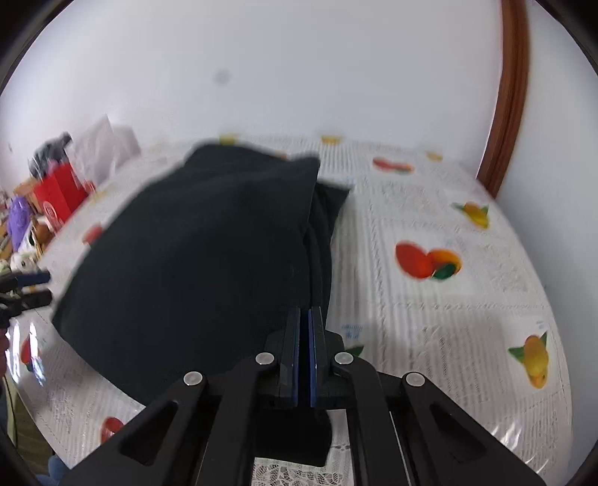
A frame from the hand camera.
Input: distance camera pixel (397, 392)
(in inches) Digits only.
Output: 2.5
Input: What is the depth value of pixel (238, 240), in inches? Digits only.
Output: 6.1
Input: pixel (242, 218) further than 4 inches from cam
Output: Yes.
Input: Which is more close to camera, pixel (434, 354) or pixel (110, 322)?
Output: pixel (110, 322)
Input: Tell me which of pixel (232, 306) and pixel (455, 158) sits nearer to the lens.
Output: pixel (232, 306)
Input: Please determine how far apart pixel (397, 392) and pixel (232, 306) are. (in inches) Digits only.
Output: 4.1
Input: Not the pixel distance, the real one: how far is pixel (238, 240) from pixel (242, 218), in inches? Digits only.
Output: 0.8
